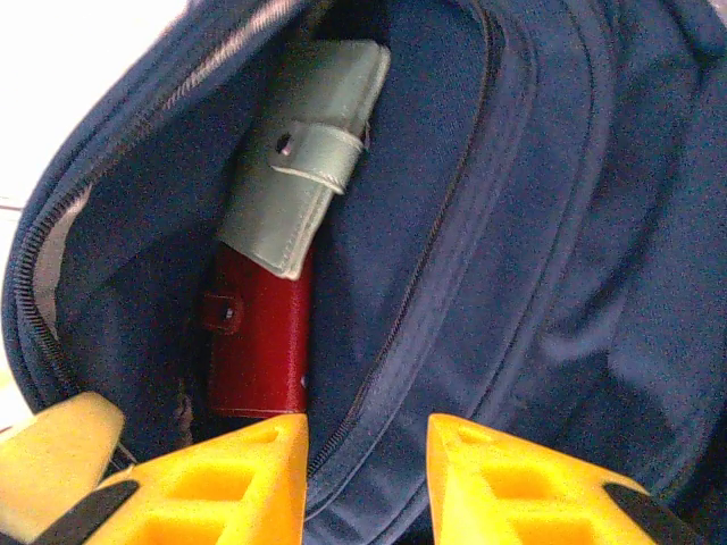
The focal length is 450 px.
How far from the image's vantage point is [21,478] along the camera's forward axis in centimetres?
11.1

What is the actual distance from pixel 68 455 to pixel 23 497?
13 mm

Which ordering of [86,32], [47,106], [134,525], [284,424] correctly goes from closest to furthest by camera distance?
[134,525]
[284,424]
[86,32]
[47,106]

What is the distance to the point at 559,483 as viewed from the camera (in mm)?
66

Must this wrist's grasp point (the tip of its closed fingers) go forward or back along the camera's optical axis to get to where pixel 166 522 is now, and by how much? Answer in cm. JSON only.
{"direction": "back", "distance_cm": 3.5}

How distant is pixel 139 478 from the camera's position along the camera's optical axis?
0.214 ft

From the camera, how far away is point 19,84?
50.6 cm

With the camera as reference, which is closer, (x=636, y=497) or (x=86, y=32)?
(x=636, y=497)

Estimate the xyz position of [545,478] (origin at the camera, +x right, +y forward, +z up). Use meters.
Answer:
(0.028, 0.069, -0.033)

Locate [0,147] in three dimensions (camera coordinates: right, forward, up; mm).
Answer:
(-492, 589, 163)

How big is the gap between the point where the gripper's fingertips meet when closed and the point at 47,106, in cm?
64.5

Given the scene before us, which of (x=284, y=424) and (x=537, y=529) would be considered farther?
(x=284, y=424)

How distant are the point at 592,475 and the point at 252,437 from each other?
0.183 ft

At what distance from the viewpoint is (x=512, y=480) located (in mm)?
72

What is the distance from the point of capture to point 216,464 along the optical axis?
7.1cm

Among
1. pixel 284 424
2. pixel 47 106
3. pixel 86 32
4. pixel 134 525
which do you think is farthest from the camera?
pixel 47 106

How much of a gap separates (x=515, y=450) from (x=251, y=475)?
0.043m

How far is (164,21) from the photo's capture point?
47.0cm

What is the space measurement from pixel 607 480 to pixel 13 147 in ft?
2.504

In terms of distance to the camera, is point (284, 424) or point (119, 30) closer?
point (284, 424)

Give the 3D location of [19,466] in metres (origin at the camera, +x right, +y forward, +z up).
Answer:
(-0.089, 0.113, -0.050)

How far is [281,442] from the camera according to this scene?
7.6 cm

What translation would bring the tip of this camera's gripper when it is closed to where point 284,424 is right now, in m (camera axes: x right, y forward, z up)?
(-0.016, -0.010, 0.006)

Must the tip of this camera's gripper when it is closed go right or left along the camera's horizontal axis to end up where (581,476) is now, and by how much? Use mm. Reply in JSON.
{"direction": "right", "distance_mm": 31}

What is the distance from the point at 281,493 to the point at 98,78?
1.991 feet

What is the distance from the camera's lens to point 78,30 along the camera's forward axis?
1.511 feet
